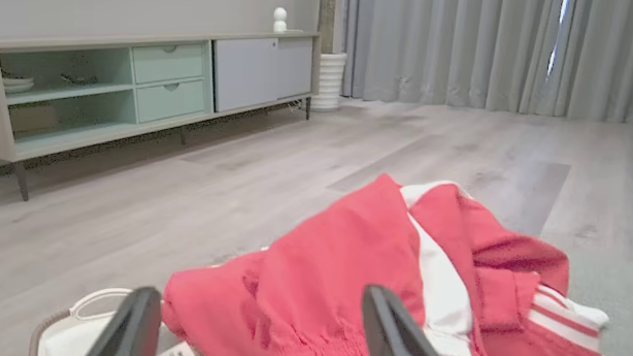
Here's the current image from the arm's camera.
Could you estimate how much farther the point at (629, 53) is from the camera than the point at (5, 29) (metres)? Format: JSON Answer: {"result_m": 1.48}
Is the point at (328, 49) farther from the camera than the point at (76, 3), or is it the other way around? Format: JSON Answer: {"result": "point at (328, 49)"}
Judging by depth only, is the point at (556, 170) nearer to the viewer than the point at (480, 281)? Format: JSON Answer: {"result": false}
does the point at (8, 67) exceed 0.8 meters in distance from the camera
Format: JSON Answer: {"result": true}
